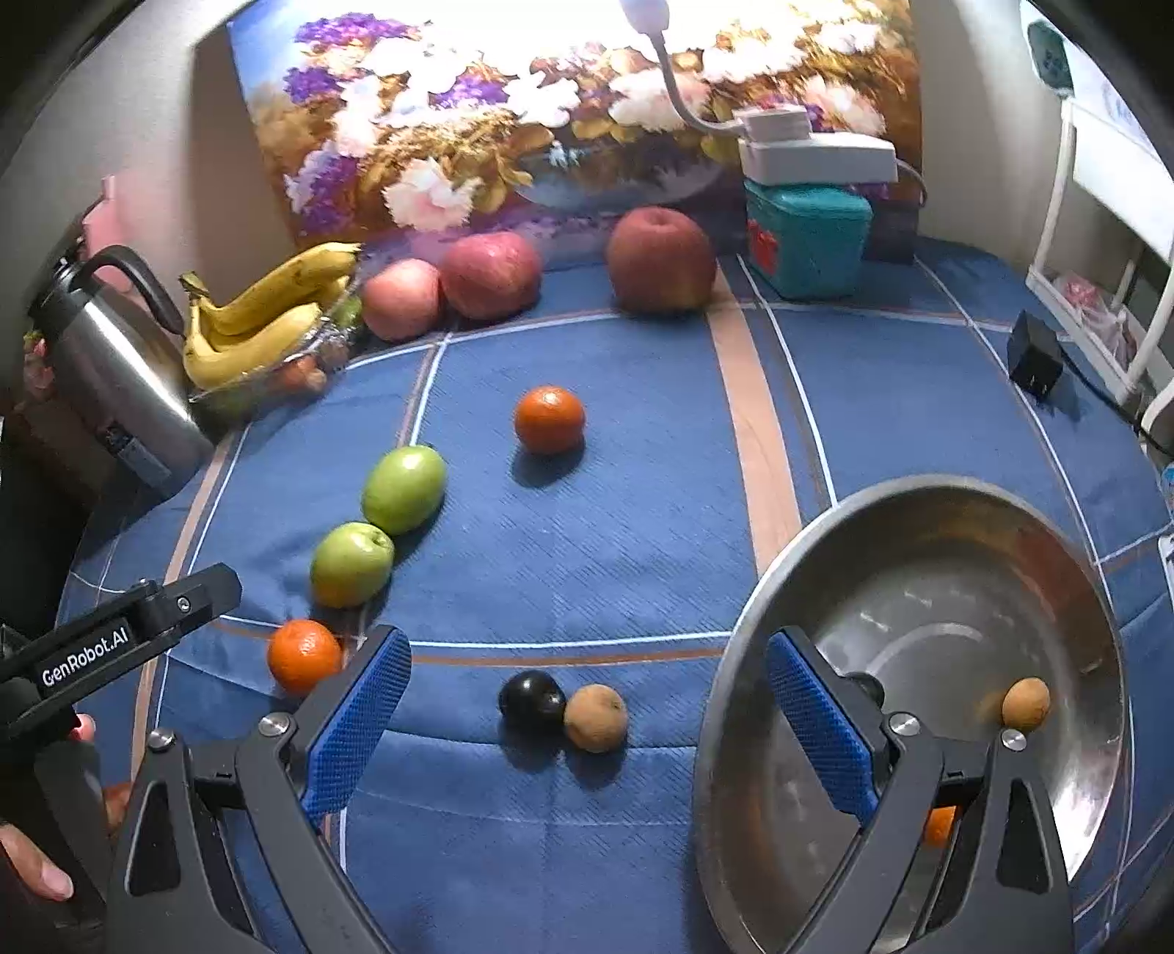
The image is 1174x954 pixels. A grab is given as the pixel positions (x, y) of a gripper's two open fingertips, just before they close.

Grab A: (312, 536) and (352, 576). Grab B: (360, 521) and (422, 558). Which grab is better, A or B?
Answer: B

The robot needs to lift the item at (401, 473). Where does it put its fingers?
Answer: [[355, 509], [436, 560]]

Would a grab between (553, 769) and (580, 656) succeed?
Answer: Yes

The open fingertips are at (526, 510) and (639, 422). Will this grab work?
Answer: No

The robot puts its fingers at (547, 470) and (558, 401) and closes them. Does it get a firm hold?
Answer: Yes

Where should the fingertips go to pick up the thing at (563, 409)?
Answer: [[500, 479], [612, 401]]

